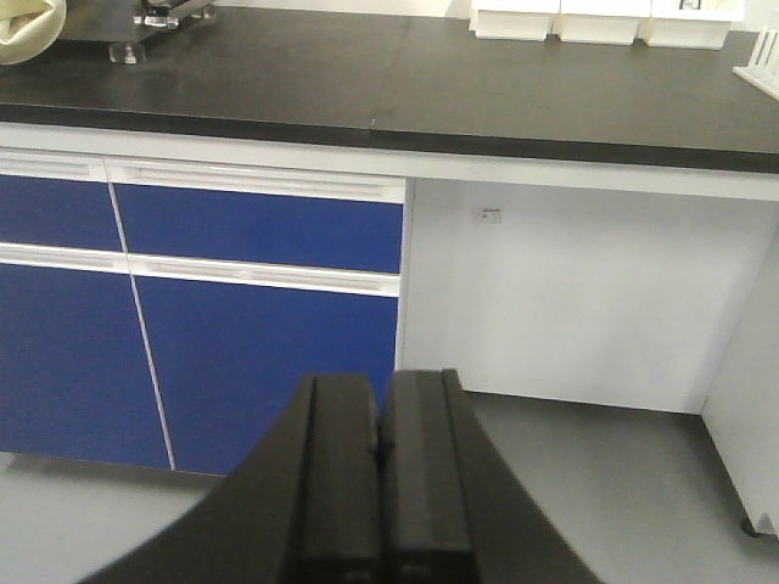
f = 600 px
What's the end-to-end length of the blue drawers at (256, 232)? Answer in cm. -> 38.3 cm.
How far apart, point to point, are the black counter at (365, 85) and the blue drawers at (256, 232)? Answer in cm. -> 25.9 cm.
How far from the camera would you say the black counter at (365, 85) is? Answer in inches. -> 33.5 in.
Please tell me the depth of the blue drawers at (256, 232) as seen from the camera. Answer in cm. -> 81.7 cm.
